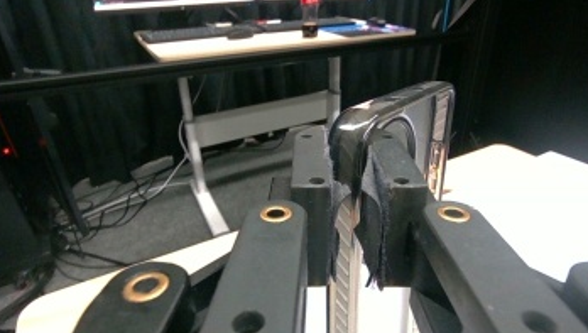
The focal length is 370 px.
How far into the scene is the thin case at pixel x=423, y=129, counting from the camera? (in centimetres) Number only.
12.4
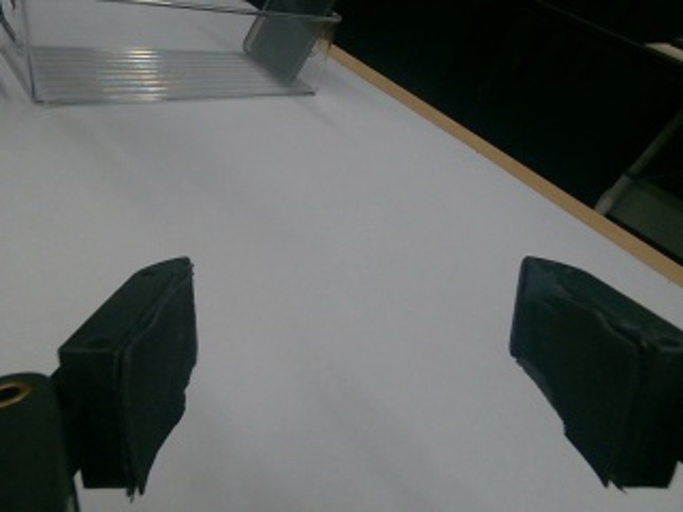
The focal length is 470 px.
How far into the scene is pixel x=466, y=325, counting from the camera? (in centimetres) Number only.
27.0
